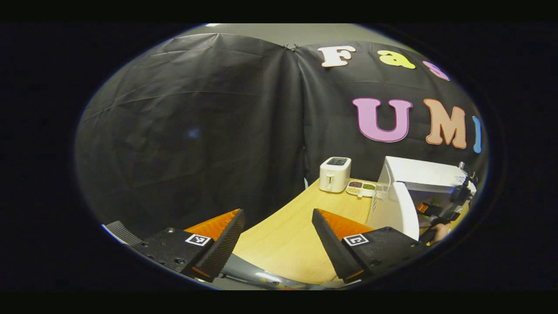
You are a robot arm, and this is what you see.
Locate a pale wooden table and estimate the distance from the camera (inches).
column 287, row 235, 14.9 inches

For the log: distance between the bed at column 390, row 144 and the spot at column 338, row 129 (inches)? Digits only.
Not in frame

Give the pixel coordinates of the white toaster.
column 335, row 174

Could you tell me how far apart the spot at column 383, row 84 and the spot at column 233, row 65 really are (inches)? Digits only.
29.0

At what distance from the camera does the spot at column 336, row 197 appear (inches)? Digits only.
22.8

